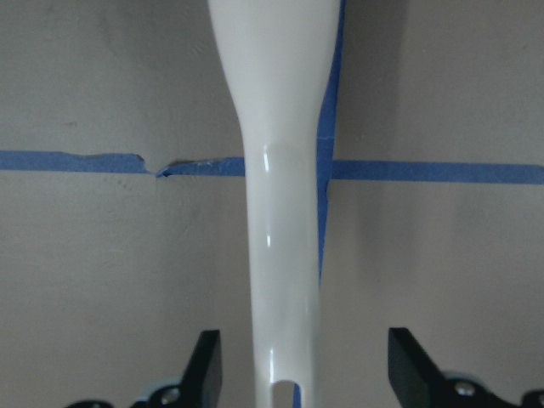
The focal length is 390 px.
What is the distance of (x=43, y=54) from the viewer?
0.540 feet

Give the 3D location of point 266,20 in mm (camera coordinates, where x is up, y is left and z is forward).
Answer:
(51, 2, 109)

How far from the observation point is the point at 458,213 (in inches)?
7.62

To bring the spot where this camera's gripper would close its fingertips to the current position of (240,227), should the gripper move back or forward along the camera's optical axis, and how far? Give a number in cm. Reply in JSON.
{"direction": "forward", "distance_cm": 4.0}

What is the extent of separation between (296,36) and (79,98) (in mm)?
111

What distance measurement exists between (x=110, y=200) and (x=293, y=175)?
0.113m

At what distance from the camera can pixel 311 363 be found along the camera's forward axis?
131 mm

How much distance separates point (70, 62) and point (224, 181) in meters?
0.083

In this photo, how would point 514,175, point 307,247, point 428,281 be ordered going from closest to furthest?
point 307,247 < point 514,175 < point 428,281

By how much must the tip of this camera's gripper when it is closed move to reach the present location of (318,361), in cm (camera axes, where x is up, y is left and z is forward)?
(0.5, -0.3, -2.8)

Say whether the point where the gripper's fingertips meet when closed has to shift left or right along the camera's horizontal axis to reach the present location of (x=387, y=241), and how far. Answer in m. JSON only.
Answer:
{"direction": "right", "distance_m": 0.046}

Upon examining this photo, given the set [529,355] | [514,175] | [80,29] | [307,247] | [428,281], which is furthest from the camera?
[529,355]

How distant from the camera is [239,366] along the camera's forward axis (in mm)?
247

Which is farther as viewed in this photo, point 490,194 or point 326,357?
point 326,357

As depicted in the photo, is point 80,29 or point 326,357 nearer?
point 80,29

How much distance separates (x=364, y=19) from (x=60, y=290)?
20.8 cm

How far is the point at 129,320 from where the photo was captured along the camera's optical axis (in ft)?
0.761

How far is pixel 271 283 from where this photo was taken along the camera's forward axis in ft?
0.427

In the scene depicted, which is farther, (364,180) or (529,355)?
(529,355)

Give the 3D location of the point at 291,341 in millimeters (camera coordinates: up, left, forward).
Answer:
(-45, -6, 131)

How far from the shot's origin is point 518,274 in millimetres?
210

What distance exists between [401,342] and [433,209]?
0.257 feet

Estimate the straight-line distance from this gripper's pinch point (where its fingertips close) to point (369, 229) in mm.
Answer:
70

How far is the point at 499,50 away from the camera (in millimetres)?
159

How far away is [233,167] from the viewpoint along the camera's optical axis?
186mm

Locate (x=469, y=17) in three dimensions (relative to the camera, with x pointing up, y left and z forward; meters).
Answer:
(0.074, -0.077, 0.154)

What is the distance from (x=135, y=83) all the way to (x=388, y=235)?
139 mm
